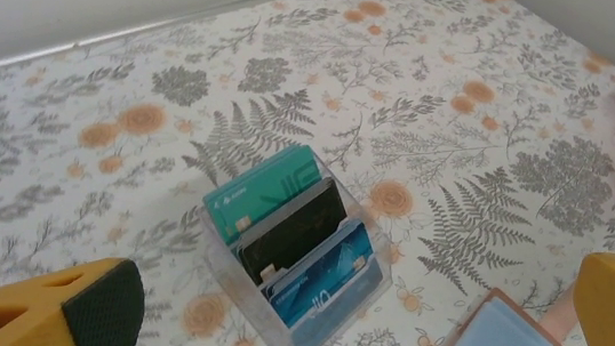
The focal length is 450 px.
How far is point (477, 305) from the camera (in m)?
0.366
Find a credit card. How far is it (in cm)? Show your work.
Pixel: (325, 271)
Edge pixels: (277, 312), (367, 238)
Size in the image = sqrt((367 - 277)**2 + (312 - 238)**2) = 117 px
Physical size ~ 8.6 cm
Distance from the camera = focal length * physical size / size in the image = 450 * 8.6 / 117 = 33.1 cm
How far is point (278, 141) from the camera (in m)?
0.448
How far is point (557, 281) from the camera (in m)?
0.396
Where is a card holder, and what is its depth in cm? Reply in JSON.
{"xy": [297, 345], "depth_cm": 29.7}
